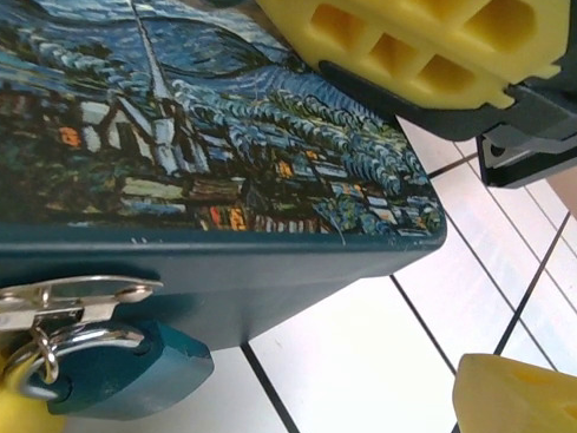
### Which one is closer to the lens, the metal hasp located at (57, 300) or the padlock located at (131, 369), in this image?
The metal hasp sits closer.

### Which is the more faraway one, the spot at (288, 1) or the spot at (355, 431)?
The spot at (355, 431) is farther.

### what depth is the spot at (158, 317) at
It's 0.089 m away.

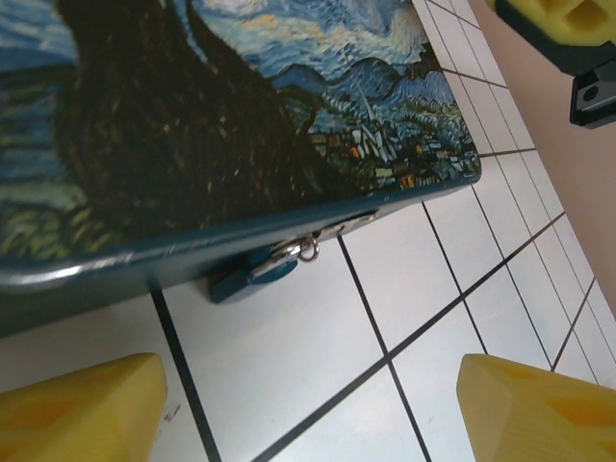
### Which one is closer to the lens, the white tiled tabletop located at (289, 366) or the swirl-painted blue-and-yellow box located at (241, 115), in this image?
The swirl-painted blue-and-yellow box sits closer.

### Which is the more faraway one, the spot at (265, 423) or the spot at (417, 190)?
The spot at (265, 423) is farther.

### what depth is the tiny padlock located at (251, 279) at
It's 0.123 m away.

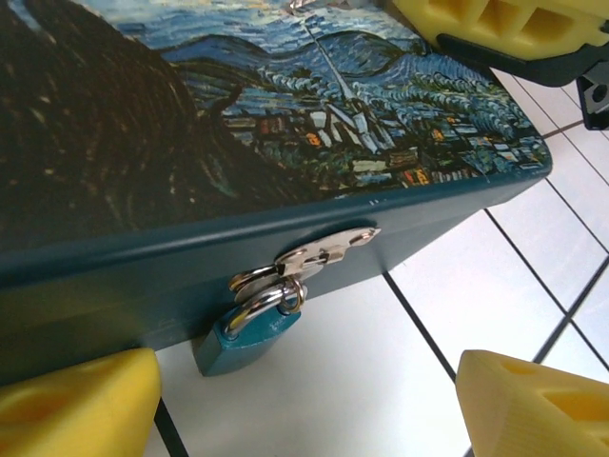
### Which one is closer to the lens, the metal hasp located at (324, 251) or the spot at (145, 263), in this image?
The spot at (145, 263) sits closer.

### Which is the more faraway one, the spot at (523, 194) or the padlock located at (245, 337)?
The spot at (523, 194) is farther.

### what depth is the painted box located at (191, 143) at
It's 0.058 m away.

